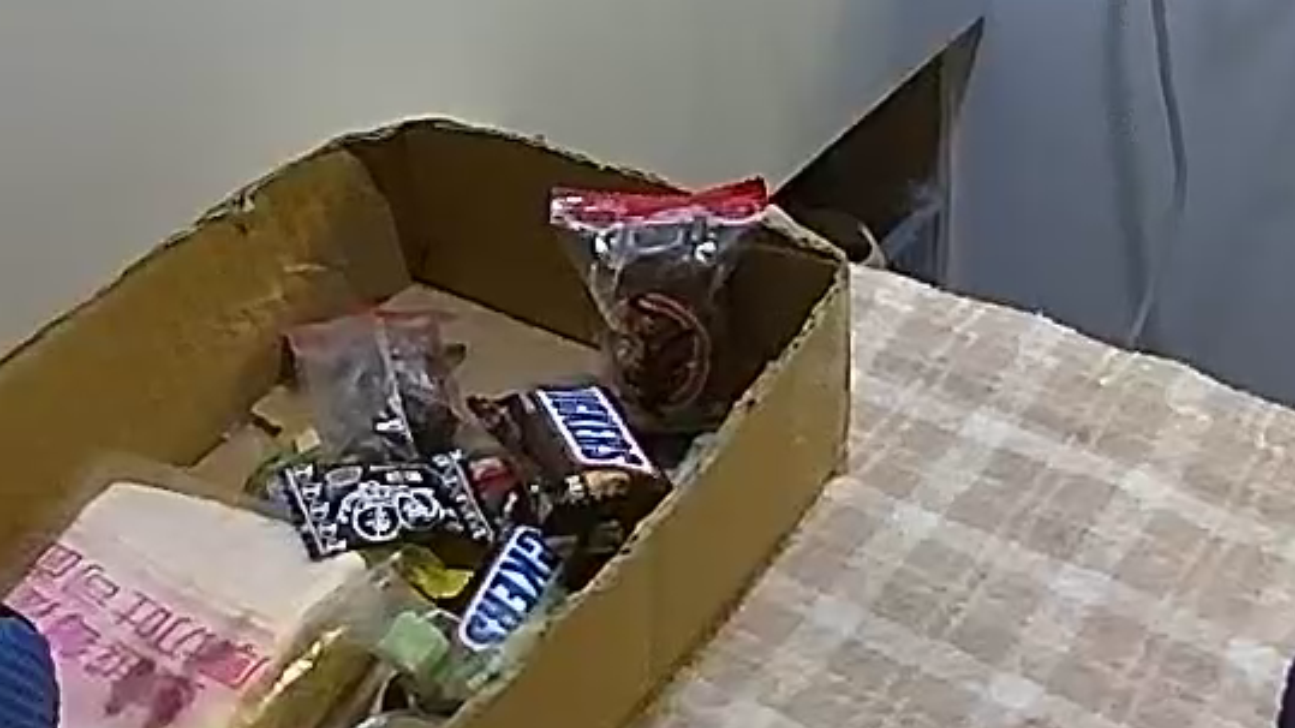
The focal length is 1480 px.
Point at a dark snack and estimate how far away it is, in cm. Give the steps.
Pixel: (654, 251)
Edge pixels: (656, 194), (667, 432)
Apparent size = sqrt((667 - 656)**2 + (432 - 194)**2) = 238 px
True size ~ 6.2 cm
Depth = focal length * true size / apparent size = 1480 * 6.2 / 238 = 38.6 cm
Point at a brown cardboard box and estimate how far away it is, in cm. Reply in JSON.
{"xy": [162, 368], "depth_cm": 39.5}
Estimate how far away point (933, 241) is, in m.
0.970
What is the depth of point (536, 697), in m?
0.277
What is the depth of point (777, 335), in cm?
39.0
